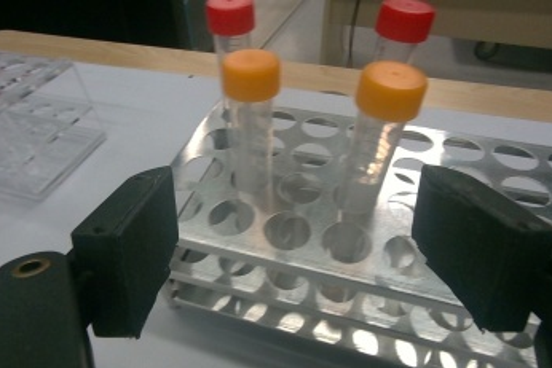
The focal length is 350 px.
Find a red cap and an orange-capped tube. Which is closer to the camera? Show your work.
Red cap: pixel (406, 16), depth ≈ 13.1 cm
Orange-capped tube: pixel (391, 85), depth ≈ 10.4 cm
Compare the depths: 10.4 < 13.1
Closer: orange-capped tube
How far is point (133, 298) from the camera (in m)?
0.072
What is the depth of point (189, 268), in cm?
16.0
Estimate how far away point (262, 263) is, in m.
0.131
